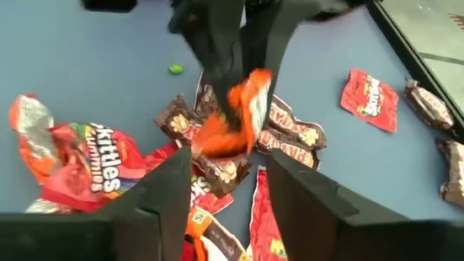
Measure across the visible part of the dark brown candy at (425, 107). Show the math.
True size ≈ 3.6 cm
Endpoints: (418, 115), (436, 97)
Apparent size = √((436 - 418)² + (115 - 97)²) = 25 px
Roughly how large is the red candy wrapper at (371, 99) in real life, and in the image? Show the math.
True size ≈ 7.4 cm
Endpoints: (345, 87), (396, 111)
Apparent size = √((396 - 345)² + (111 - 87)²) = 56 px
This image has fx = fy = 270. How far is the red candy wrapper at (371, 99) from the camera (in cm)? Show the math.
Depth = focal length × true size / apparent size = 270 × 7.4 / 56 = 35.7 cm
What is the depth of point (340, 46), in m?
0.42
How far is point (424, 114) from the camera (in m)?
0.36
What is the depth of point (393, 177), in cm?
29.3
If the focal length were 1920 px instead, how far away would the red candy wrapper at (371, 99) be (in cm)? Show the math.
Depth = focal length × true size / apparent size = 1920 × 7.4 / 56 = 253.7 cm
